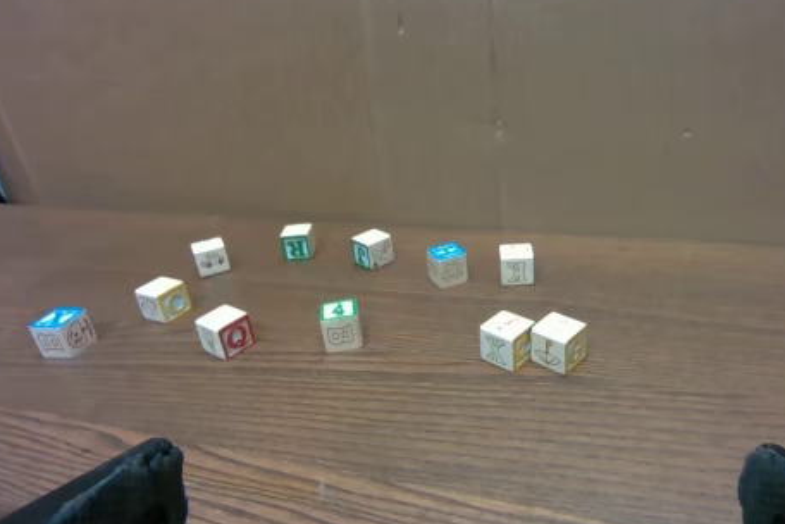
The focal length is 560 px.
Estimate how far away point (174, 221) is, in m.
0.749
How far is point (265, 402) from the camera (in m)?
0.396
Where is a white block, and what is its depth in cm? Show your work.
Location: (505, 331)
Edge pixels: (502, 367), (508, 312)
Span in the image = √((508 - 502)² + (367 - 312)²) = 55 px
Actual span ≈ 4.1 cm
Distance from the camera = focal length · actual span / span in the image = 560 · 4.1 / 55 = 41.7 cm
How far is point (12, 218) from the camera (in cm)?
80.9
